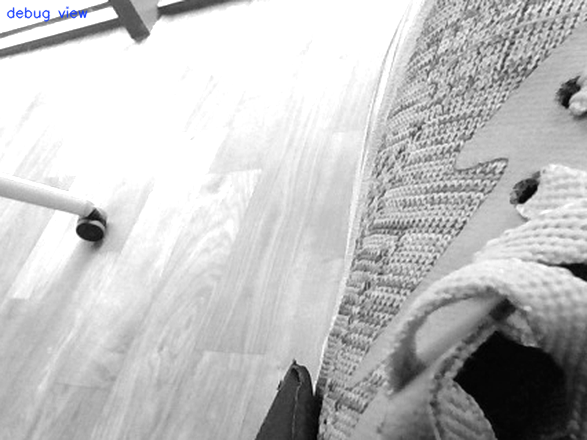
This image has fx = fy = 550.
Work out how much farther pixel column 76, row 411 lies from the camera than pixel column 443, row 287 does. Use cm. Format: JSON {"estimate_cm": 67.3}
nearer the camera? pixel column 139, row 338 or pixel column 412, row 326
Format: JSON {"estimate": "pixel column 412, row 326"}
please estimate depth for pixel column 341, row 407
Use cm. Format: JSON {"estimate_cm": 7.4}
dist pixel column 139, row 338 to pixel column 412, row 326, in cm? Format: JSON {"estimate_cm": 76.7}
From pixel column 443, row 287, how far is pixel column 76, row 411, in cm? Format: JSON {"estimate_cm": 79.0}
